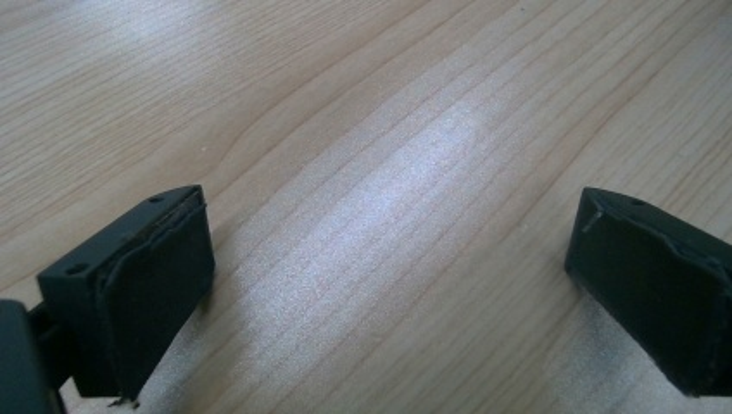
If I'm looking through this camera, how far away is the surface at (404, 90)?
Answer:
12.4 cm
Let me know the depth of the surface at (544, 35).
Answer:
13.5 cm
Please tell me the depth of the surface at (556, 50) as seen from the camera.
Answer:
13.2 cm
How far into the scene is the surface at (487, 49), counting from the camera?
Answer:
13.2 cm
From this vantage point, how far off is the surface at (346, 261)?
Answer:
10.1 cm
